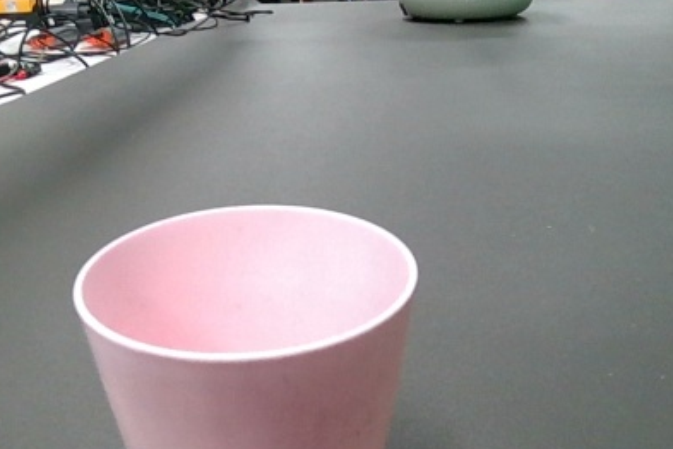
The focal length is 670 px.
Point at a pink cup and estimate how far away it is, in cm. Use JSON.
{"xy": [245, 328], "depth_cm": 18.9}
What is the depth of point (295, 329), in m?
0.187
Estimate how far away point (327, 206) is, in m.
0.411
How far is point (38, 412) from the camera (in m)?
0.240
